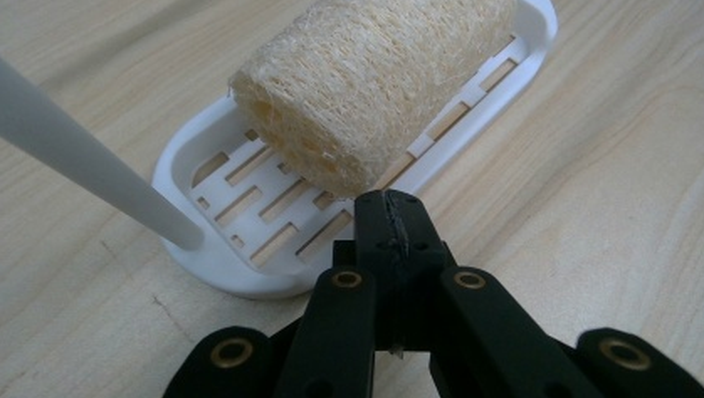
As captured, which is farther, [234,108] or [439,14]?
[234,108]

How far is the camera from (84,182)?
0.06 m

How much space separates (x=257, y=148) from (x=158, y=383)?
78 millimetres

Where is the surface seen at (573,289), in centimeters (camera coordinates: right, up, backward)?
(7.2, -2.9, -11.7)

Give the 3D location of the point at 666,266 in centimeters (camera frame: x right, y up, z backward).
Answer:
(10.6, -2.3, -12.2)

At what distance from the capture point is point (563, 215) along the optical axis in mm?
127

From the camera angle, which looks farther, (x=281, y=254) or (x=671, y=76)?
(x=671, y=76)

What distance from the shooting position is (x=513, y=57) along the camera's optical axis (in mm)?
148

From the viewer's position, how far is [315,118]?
0.09m

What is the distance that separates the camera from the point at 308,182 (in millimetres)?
125

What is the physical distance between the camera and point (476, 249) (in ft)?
0.40

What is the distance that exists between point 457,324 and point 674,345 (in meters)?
0.10

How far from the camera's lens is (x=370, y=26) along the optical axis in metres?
0.09

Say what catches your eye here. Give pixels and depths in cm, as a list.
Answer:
- white slotted soap dish (217,267): 10.0 cm

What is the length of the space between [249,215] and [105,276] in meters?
0.05

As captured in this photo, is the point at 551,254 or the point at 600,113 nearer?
the point at 551,254

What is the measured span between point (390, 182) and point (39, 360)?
117 millimetres

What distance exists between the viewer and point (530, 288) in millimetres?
117
